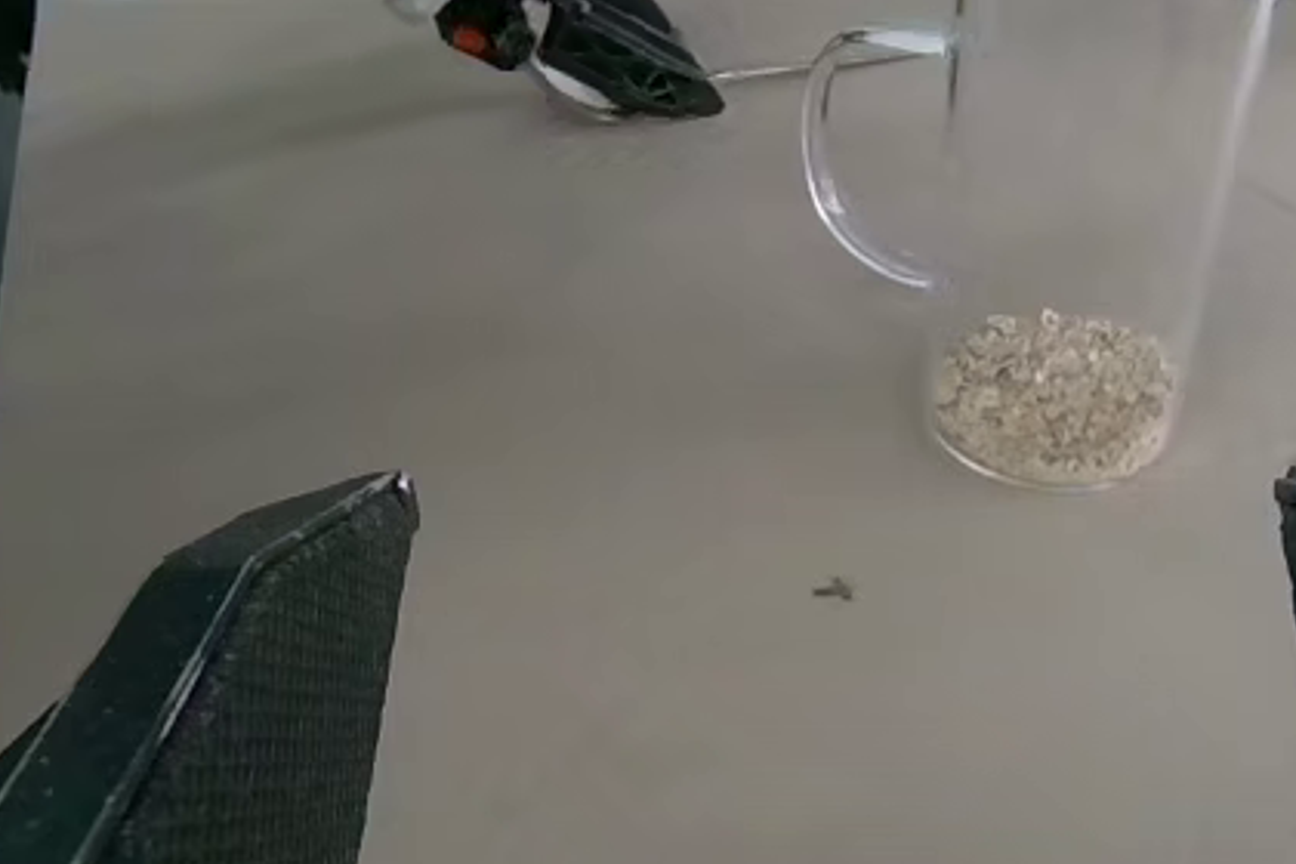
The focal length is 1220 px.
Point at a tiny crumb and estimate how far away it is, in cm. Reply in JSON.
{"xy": [831, 587], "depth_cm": 24.1}
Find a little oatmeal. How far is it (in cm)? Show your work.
Position in the image: (1059, 390)
Endpoints: (930, 398), (1174, 398)
Size in pixels = 1174 - 930 = 244 px
Actual size: about 5.2 cm
Distance from the camera = focal length * actual size / size in pixels = 1220 * 5.2 / 244 = 26.0 cm
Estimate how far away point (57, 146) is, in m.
0.44
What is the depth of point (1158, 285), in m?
0.25
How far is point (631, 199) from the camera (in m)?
0.38
